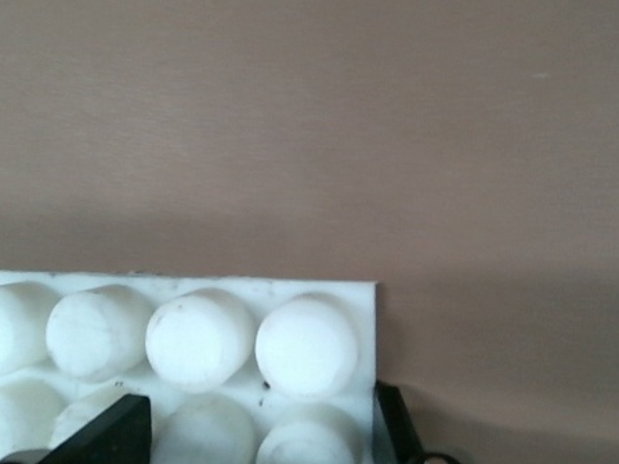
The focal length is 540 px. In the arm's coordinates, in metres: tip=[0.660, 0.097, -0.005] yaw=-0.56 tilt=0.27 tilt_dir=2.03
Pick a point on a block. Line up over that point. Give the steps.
Block: at (253, 369)
Spot straight below the gripper: (262, 407)
Error right in the image ~ 0.001 m
Error up in the image ~ 0.015 m
Image right, in the arm's axes = (cos(yaw), sin(yaw)) = (cos(-0.56), sin(-0.56)) = (0.847, -0.531)
Image up, in the arm's axes = (-sin(yaw), cos(yaw)) = (0.531, 0.847)
Move = error right * image right + error up * image up = 0.001 * (0.847, -0.531) + 0.015 * (0.531, 0.847) = (0.009, 0.012) m
New position = tip + move = (0.660, 0.097) + (0.009, 0.012) = (0.669, 0.109) m
Distance to move = sqrt(0.009**2 + 0.012**2) = 0.015 m
Lined up already (within 0.02 m)? 0.015 < 0.02, so yes
